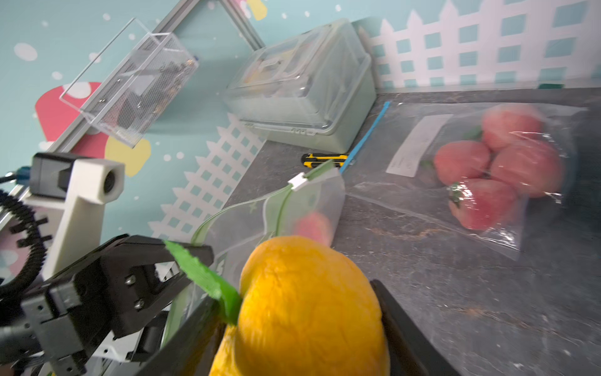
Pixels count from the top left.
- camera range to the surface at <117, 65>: 512 millimetres.
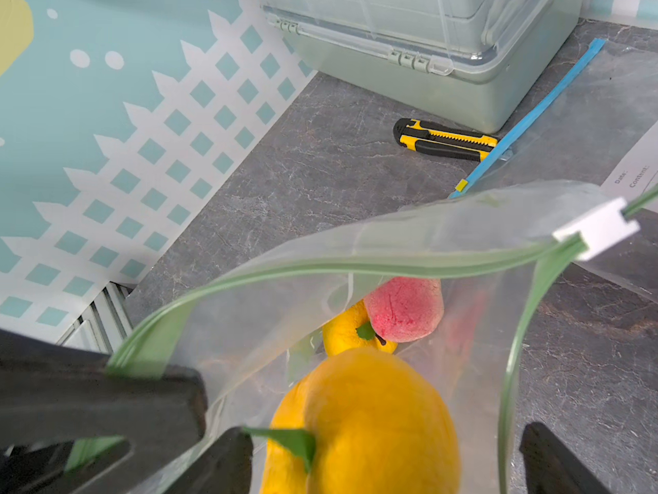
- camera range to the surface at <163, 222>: 680 millimetres.
